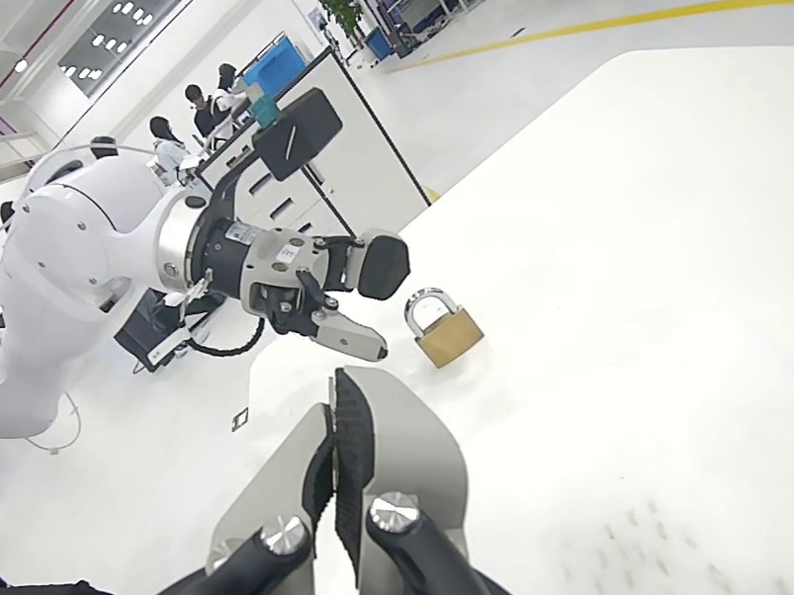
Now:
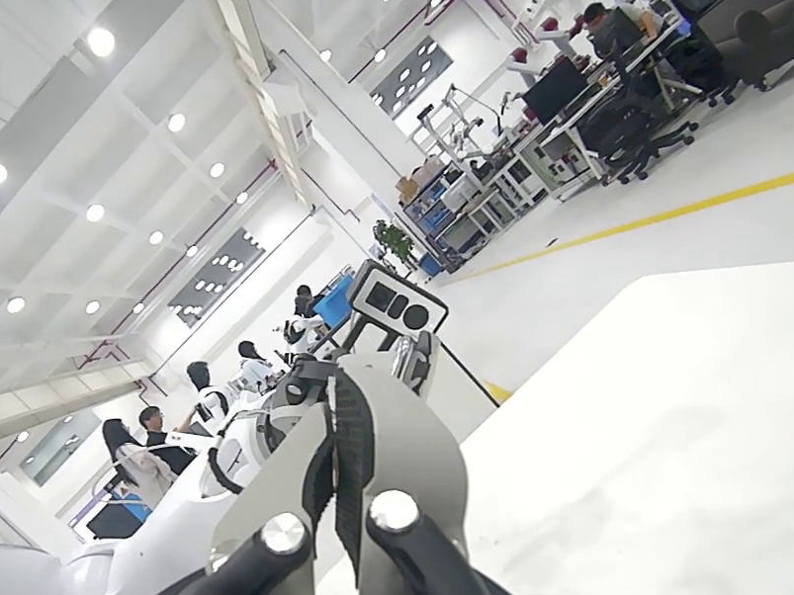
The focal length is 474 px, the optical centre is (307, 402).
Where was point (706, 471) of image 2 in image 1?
[656, 241]
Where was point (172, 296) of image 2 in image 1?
[63, 52]
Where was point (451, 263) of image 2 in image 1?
[403, 44]
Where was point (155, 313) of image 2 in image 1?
[43, 74]
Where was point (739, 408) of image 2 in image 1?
[699, 184]
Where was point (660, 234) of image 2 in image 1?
[628, 39]
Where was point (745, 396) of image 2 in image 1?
[707, 173]
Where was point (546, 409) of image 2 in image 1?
[501, 189]
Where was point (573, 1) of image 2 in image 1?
out of view
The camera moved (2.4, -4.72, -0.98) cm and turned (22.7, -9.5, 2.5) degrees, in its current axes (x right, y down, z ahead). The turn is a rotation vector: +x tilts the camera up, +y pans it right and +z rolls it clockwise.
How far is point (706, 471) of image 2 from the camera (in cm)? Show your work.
Match in image 1: (656, 241)
Lens distortion: too large to triangulate
Depth by eye ≈ 30.1 cm
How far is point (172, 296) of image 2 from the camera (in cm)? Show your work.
Match in image 1: (63, 52)
Lens distortion: too large to triangulate
Depth by eye ≈ 641.1 cm
